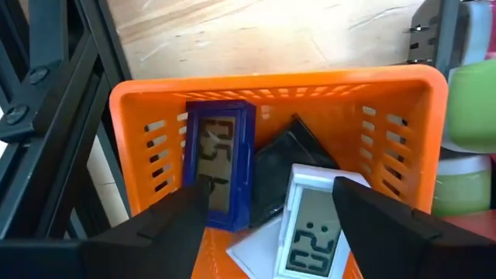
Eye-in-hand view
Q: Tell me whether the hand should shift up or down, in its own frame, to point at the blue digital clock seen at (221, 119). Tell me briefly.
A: The gripper should go up.
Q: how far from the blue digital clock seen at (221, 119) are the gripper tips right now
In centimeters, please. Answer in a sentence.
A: The gap from the gripper tips to the blue digital clock seen at (221, 119) is around 4.2 cm.
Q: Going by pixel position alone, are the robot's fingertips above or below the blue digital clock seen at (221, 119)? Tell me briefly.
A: In the image, the robot's fingertips are below the blue digital clock seen at (221, 119).
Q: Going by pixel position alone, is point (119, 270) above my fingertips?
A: No.
